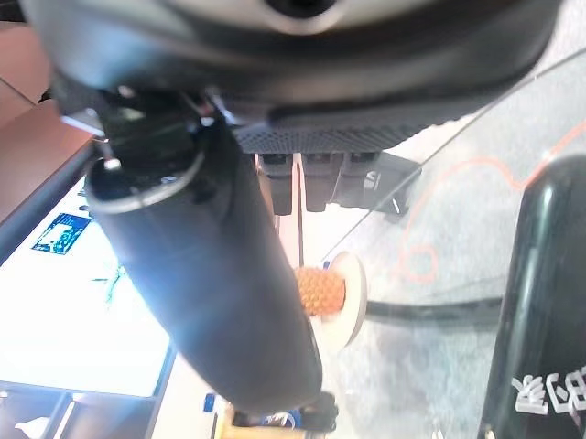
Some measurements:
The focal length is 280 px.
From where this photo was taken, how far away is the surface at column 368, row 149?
8.0 cm.
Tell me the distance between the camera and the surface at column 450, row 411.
31.0 cm.
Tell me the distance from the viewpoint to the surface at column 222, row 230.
5.6 cm.
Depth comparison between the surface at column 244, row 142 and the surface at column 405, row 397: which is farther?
The surface at column 405, row 397.
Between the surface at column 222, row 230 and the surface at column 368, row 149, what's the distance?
5.0 cm.
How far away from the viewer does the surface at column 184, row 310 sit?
6.2 cm.
